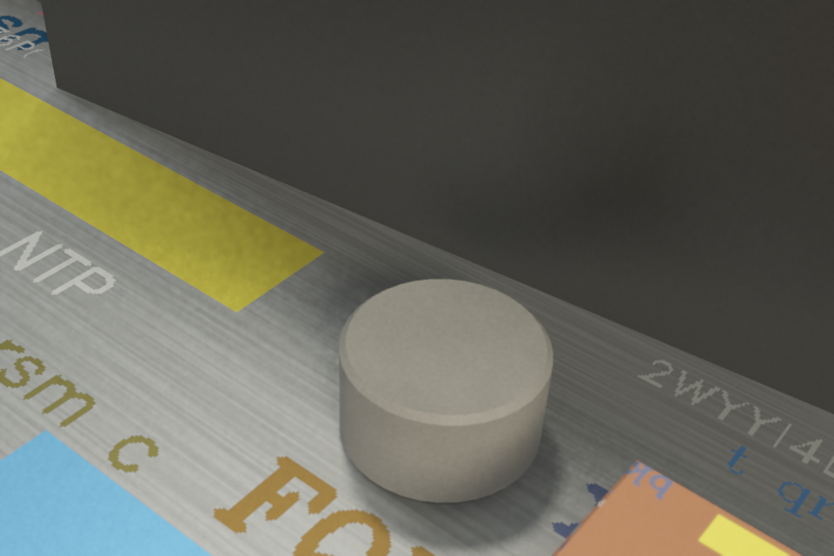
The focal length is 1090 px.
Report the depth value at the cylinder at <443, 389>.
Around 205 mm.
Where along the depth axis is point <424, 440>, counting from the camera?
That's 203 mm.
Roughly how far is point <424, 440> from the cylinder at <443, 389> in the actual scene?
Somewhere around 10 mm.
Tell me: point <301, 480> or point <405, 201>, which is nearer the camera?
The nearer one is point <301, 480>.
